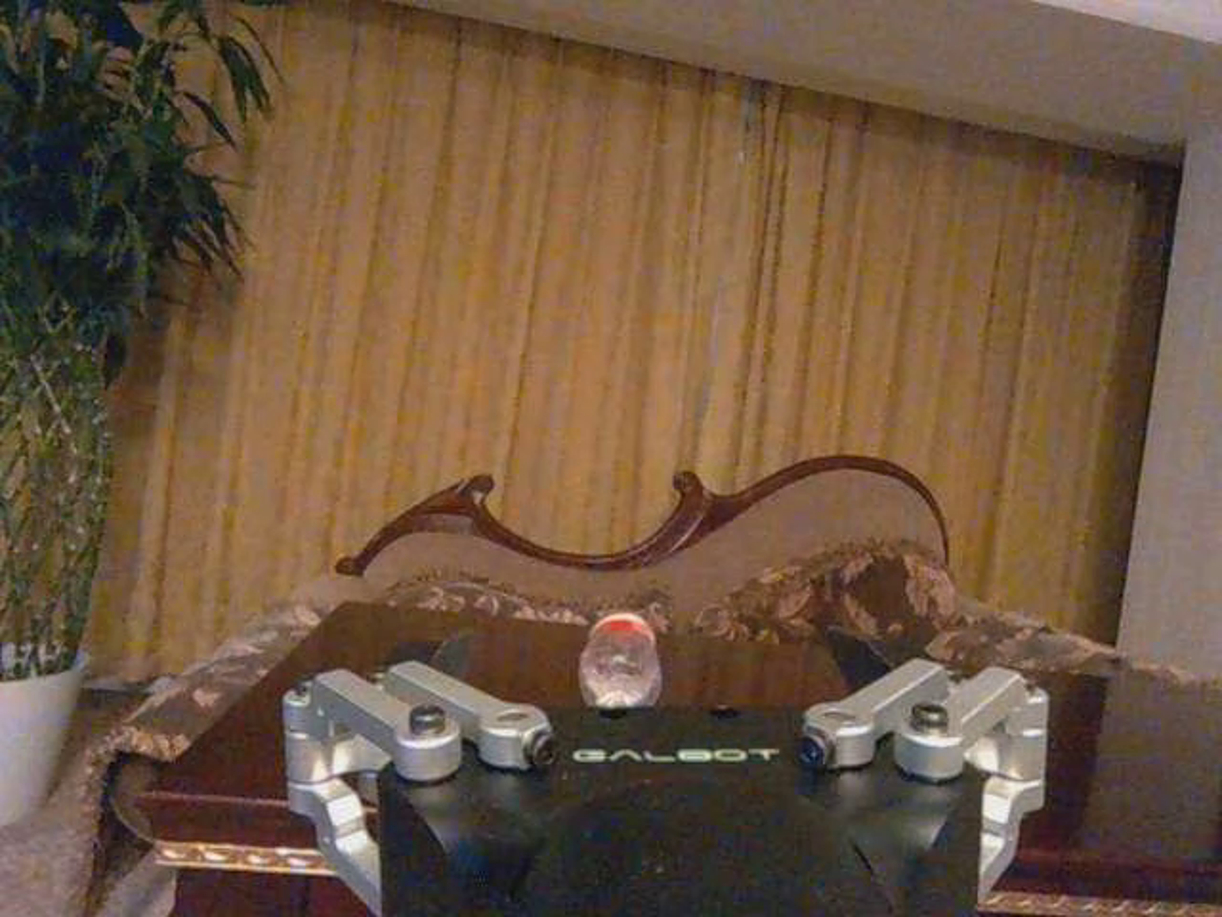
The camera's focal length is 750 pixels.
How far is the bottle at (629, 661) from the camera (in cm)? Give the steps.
Real size: about 6.7 cm
Edge pixels: (579, 661), (659, 661)
Apparent size = 659 - 579 = 80 px
Distance = focal length * real size / apparent size = 750 * 6.7 / 80 = 62.8 cm
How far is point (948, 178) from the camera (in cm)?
273.5
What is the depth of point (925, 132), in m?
2.716
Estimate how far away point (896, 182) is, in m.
2.705
